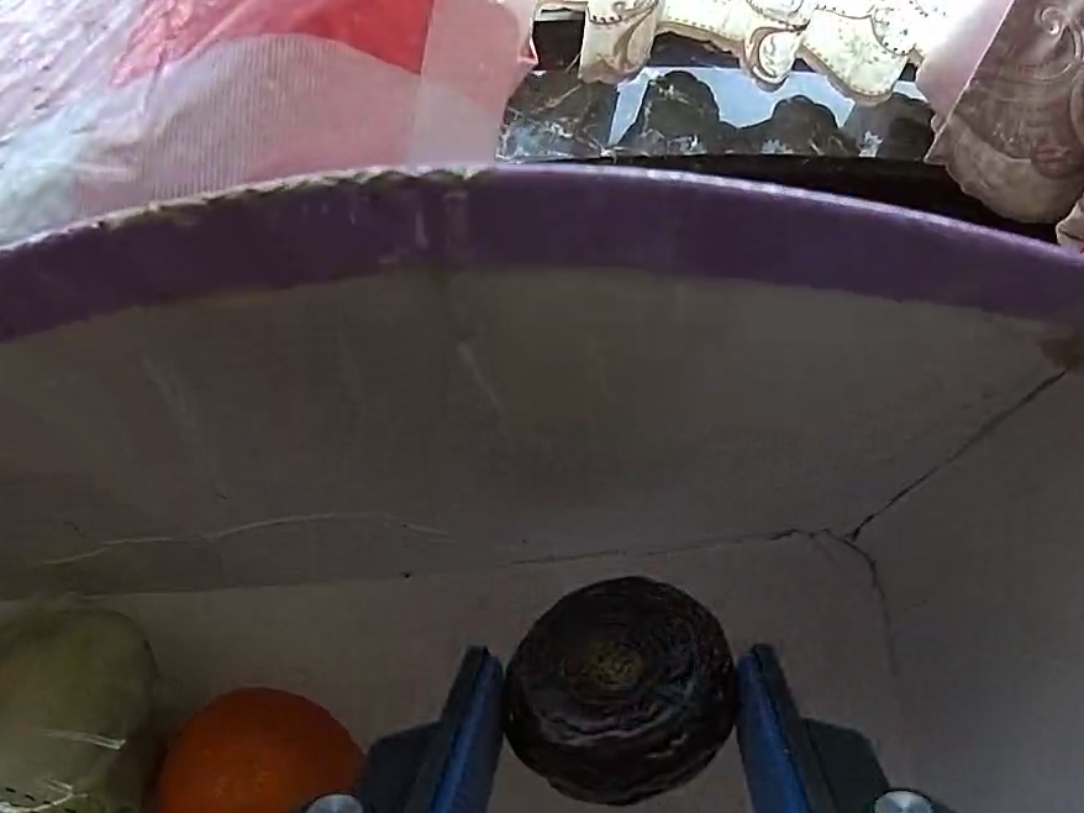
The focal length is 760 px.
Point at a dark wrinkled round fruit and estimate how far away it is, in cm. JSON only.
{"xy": [622, 682], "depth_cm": 11.4}
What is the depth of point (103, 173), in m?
0.077
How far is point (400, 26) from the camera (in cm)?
9.9
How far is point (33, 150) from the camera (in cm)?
7.7
